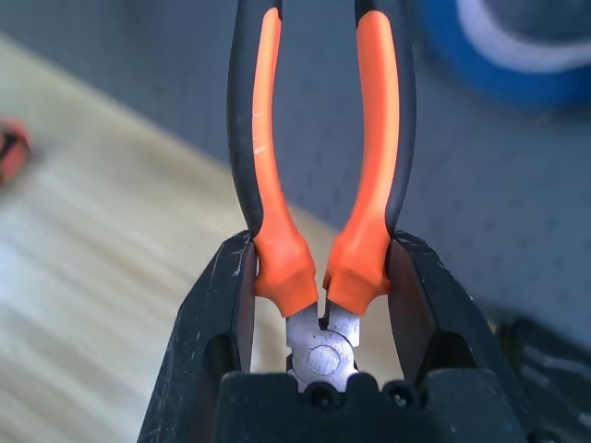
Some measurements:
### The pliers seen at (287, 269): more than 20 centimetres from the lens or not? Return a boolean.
False

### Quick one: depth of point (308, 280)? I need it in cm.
10.7

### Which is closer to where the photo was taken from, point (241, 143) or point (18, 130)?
point (241, 143)

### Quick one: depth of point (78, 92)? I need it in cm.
33.9

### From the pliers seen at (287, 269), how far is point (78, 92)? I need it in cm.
33.5

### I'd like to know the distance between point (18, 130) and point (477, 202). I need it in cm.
33.0

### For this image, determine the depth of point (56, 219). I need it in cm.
25.6

